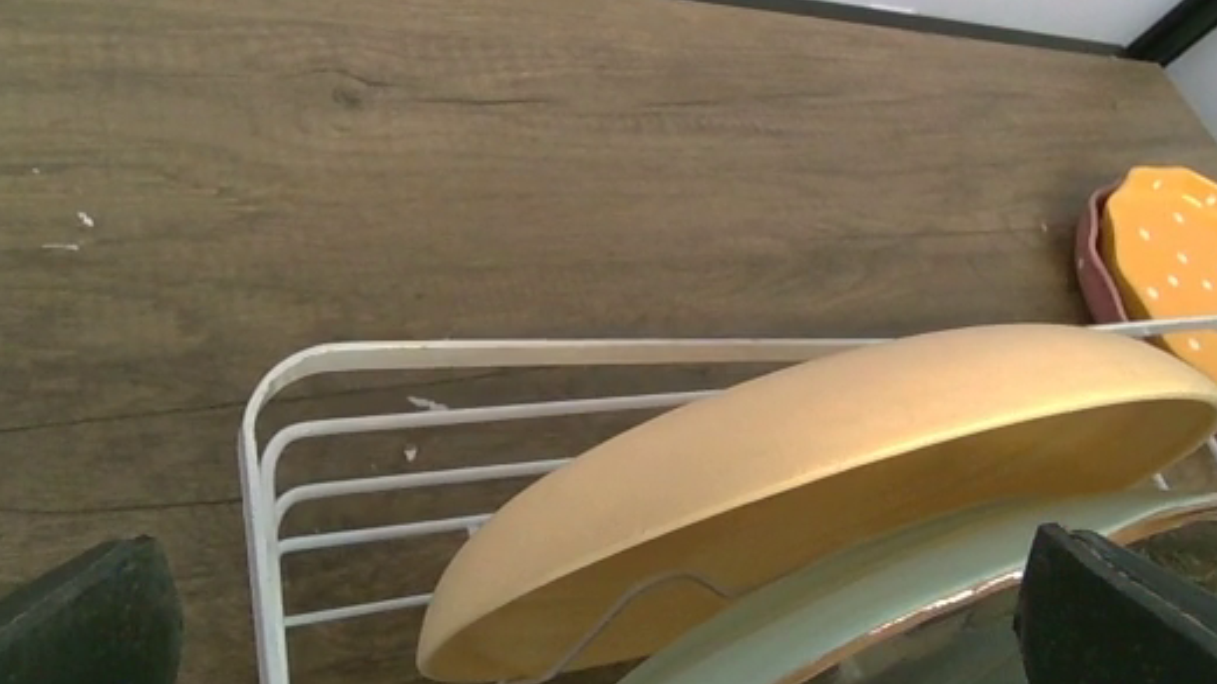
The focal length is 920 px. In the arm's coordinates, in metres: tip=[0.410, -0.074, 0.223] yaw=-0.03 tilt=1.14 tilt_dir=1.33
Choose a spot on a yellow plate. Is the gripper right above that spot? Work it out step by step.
Yellow plate: pixel (814, 458)
Spot straight below the gripper: below the image
Gap right in the image ≈ 0.048 m
Gap up in the image ≈ 0.032 m
Image right, in the arm's axes = (cos(yaw), sin(yaw)) = (cos(-0.03), sin(-0.03)) = (1.000, -0.030)
Image up, in the arm's axes = (-sin(yaw), cos(yaw)) = (0.030, 1.000)
Move = gap right * image right + gap up * image up = 0.048 * (1.000, -0.030) + 0.032 * (0.030, 1.000) = (0.049, 0.031) m
Target = tip + move = (0.410, -0.074) + (0.049, 0.031) = (0.459, -0.043) m
Distance to move = sqrt(0.049^2 + 0.031^2) = 0.058 m
Lined up (within 0.02 m)? 0.058 >= 0.02, so no
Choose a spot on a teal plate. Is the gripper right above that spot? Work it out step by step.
Teal plate: pixel (842, 629)
Spot straight below the gripper: below the image
Gap right in the image ≈ 0.053 m
Gap up in the image ≈ 0.009 m
Image right, in the arm's axes = (cos(yaw), sin(yaw)) = (cos(-0.03), sin(-0.03)) = (1.000, -0.030)
Image up, in the arm's axes = (-sin(yaw), cos(yaw)) = (0.030, 1.000)
Move = gap right * image right + gap up * image up = 0.053 * (1.000, -0.030) + 0.009 * (0.030, 1.000) = (0.053, 0.007) m
Target = tip + move = (0.410, -0.074) + (0.053, 0.007) = (0.463, -0.067) m
Distance to move = sqrt(0.053^2 + 0.007^2) = 0.053 m
Lined up (within 0.02 m)? 0.053 >= 0.02, so no
